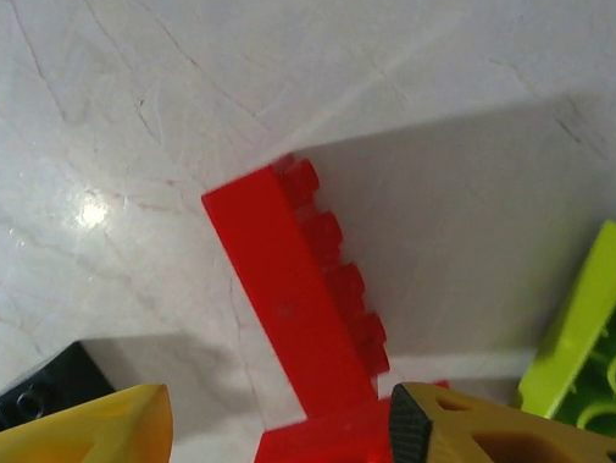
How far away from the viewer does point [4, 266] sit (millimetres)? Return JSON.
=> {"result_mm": 157}
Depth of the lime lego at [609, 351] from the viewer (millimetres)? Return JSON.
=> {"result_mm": 121}
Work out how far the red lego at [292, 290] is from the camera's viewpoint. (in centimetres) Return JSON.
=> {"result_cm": 11.3}
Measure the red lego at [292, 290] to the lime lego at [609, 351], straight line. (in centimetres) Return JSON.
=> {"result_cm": 7.9}
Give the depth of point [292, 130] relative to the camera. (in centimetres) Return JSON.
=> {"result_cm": 13.5}
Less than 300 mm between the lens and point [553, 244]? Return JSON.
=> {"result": true}
